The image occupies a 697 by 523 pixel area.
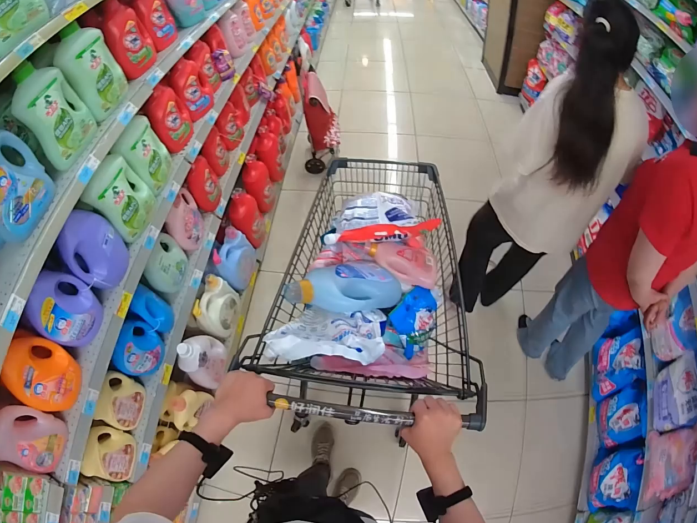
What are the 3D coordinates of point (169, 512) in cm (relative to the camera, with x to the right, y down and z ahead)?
(-21.4, 34.7, 31.8)

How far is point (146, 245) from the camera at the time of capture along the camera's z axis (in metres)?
0.907

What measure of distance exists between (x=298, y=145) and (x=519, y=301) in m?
1.788

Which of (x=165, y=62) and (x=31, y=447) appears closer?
(x=31, y=447)

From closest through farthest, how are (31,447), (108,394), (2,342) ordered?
(2,342) → (31,447) → (108,394)

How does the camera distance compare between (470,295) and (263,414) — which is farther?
(470,295)

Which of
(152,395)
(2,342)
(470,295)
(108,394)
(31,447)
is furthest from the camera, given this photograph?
(470,295)

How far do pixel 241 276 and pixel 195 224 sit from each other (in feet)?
1.249

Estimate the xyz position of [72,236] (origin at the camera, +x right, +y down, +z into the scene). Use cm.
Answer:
(-67.4, -5.4, 64.0)

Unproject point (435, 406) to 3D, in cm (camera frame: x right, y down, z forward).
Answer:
(16.1, 25.2, 54.9)

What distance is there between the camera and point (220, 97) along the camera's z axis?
1282 millimetres

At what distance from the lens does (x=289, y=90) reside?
7.042 feet

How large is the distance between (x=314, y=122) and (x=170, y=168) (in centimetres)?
99.6

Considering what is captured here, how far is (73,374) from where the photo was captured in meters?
0.632

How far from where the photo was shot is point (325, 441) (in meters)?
1.317

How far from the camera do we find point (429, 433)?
509 mm

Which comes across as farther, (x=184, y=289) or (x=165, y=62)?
(x=184, y=289)

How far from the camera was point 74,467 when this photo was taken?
0.558 m

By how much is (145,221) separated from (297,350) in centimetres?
62.1

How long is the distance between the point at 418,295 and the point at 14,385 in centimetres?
108.2

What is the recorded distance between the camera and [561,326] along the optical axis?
134.2 cm

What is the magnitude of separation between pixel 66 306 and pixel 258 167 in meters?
1.214

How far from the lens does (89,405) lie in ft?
2.130
